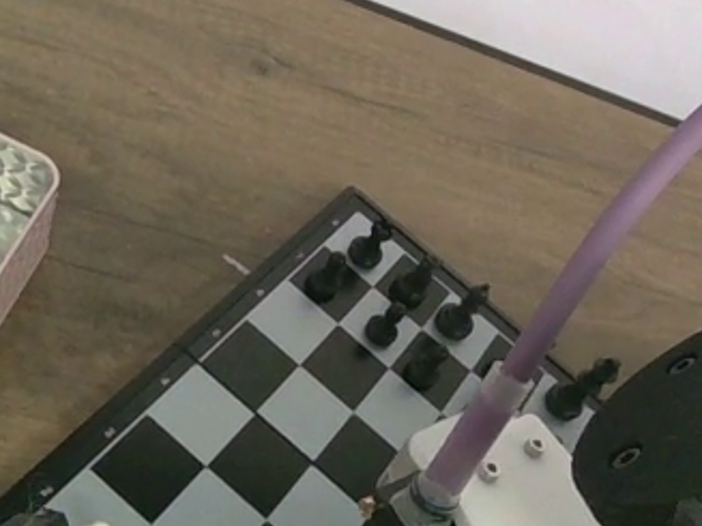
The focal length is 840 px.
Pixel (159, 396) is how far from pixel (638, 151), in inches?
The distance is about 16.2 in.

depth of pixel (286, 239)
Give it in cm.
I'd estimate 41.6 cm.

